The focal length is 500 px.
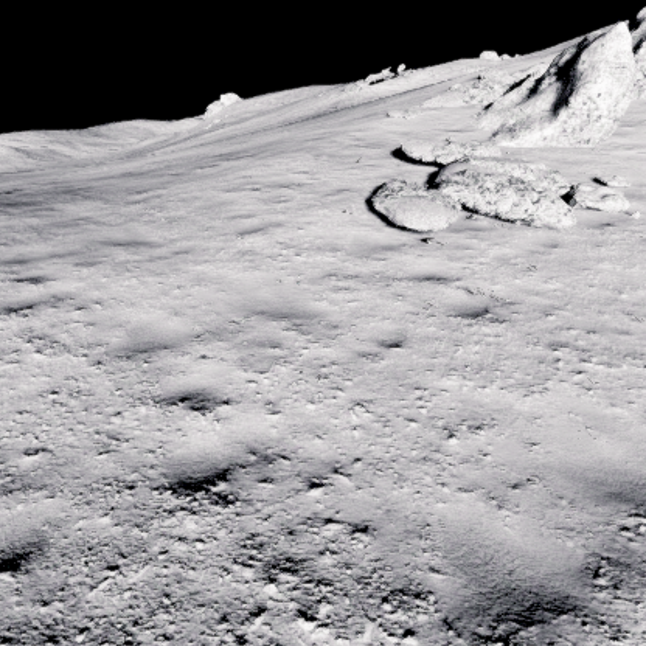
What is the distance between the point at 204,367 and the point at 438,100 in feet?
48.8

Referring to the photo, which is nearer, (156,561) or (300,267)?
(156,561)

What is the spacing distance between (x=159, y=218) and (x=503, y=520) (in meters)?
8.79

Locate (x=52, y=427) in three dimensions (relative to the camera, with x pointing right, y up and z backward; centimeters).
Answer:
(-243, -93, -412)

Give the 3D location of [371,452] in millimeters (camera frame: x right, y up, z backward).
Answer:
(376, -1064, -4103)

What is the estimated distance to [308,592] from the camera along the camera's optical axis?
2886mm

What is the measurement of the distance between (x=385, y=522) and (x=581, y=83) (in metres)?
13.0

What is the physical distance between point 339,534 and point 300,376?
1.95m

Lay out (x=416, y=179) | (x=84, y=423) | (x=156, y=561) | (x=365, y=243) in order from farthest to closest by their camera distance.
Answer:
(x=416, y=179), (x=365, y=243), (x=84, y=423), (x=156, y=561)

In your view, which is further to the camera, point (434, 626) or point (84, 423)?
point (84, 423)

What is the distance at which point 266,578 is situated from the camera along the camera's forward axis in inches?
116

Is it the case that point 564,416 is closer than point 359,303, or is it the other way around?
point 564,416

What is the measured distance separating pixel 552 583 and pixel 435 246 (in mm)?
5892

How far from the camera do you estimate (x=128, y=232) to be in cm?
939

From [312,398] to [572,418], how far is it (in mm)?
2261

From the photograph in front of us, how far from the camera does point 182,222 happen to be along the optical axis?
31.7 feet

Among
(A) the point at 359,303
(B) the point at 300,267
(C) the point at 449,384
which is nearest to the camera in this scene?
(C) the point at 449,384

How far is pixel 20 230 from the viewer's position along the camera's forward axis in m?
9.72

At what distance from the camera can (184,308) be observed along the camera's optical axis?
6.24 meters

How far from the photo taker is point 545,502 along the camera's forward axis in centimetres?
373

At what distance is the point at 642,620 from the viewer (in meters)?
2.93

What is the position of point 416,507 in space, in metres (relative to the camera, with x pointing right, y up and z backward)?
(0.65, -1.31, -3.59)

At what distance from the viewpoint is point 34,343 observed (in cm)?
533
